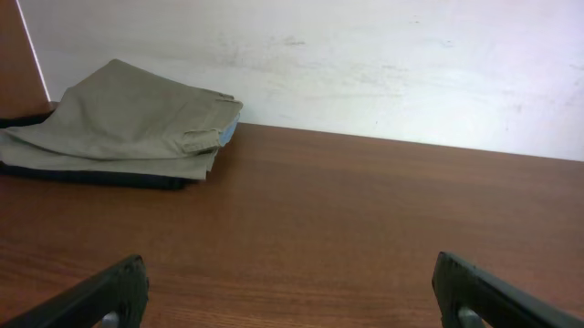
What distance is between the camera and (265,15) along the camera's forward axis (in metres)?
0.532

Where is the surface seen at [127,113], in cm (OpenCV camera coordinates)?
(-27.5, -8.5, 48.8)

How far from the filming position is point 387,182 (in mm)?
478

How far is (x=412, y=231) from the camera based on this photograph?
0.379 meters

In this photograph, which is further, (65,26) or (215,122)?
(65,26)

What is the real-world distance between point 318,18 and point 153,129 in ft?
1.120

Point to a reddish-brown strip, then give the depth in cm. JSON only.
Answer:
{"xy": [18, 55], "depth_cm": 57.0}

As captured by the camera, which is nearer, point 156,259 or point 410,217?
point 156,259

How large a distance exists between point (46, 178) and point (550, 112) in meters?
0.875

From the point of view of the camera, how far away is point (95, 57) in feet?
1.952

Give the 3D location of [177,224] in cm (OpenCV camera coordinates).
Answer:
(-13.8, 7.1, 35.2)

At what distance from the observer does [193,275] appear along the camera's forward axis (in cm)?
29.2

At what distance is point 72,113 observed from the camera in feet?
1.547

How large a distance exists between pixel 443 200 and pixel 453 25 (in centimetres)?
31.4

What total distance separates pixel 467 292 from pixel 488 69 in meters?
0.606

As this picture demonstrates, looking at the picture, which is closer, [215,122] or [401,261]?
[401,261]

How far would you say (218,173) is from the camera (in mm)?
455

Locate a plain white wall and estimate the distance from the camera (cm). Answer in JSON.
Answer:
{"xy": [366, 63], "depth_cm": 56.0}

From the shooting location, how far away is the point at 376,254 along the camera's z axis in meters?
0.338
